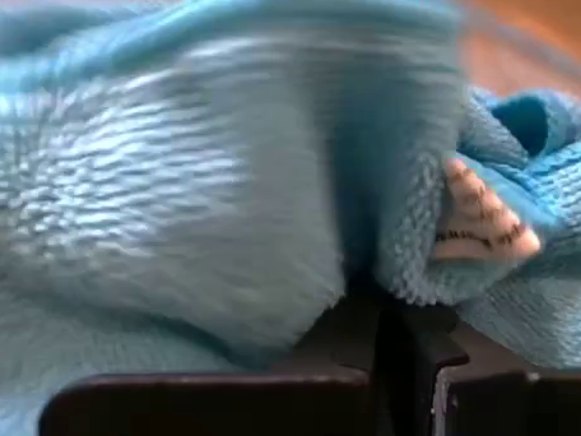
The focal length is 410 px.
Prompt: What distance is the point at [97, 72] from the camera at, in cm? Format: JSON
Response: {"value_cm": 9.6}

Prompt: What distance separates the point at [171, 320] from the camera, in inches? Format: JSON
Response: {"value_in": 3.6}

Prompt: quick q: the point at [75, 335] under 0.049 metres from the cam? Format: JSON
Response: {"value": false}

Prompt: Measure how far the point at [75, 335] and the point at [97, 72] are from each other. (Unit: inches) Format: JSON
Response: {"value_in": 2.3}

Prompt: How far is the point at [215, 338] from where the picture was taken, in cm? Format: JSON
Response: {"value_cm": 9.1}

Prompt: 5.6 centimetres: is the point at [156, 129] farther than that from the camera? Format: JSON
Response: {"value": true}

